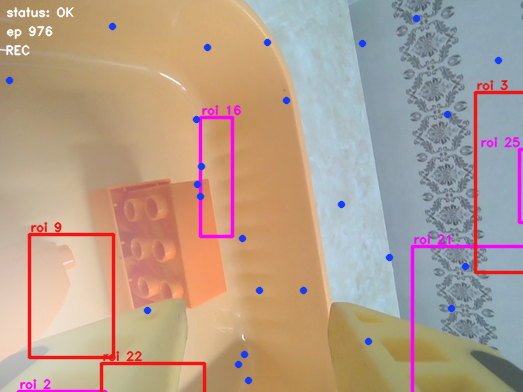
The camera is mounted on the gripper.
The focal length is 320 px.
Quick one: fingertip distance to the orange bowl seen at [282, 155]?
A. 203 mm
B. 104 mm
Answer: B
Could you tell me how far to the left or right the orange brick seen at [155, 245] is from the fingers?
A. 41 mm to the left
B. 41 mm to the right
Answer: A
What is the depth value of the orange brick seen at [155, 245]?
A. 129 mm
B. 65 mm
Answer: A
